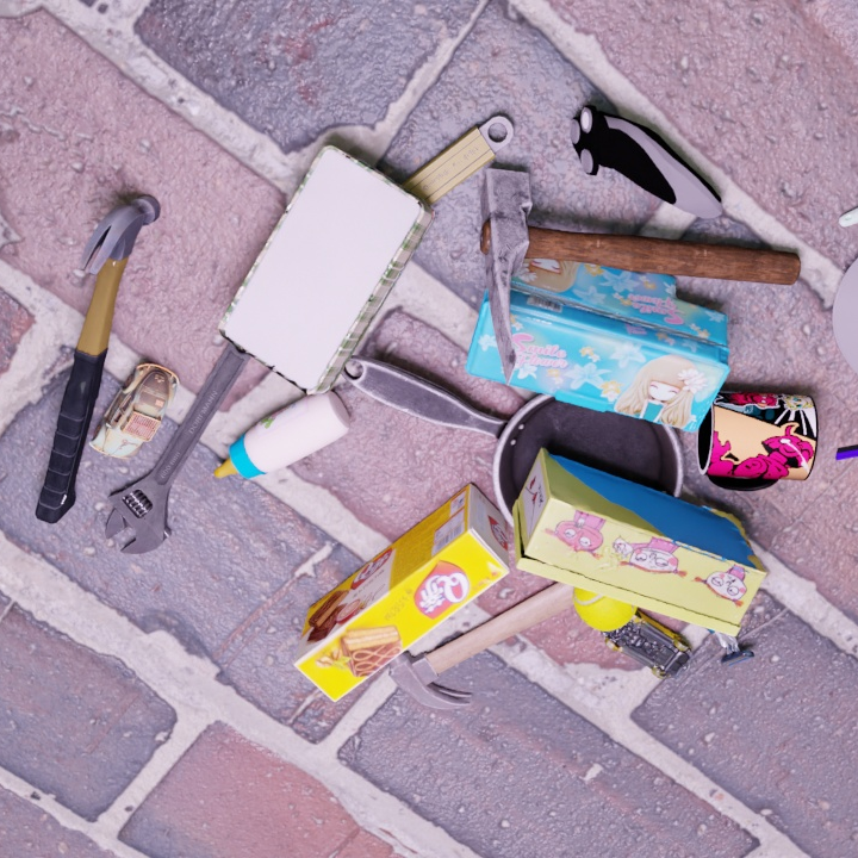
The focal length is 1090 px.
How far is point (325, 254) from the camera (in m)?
0.965
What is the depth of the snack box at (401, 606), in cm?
109.3
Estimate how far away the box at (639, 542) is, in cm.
102.6
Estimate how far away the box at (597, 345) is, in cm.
102.1
